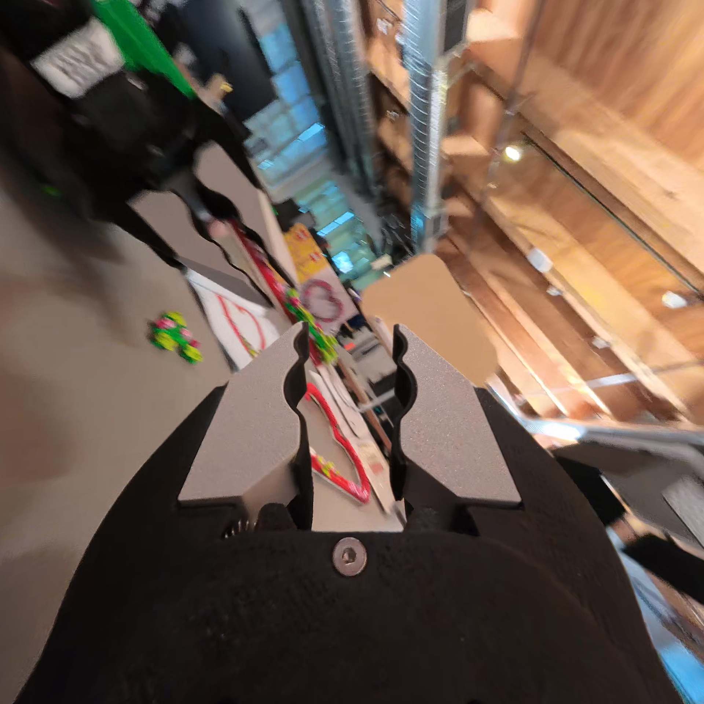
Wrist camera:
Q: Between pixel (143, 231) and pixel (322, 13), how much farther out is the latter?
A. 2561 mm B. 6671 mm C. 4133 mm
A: C. 4133 mm
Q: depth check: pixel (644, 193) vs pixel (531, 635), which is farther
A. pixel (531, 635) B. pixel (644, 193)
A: B. pixel (644, 193)
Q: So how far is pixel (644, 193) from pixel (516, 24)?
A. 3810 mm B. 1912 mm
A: B. 1912 mm
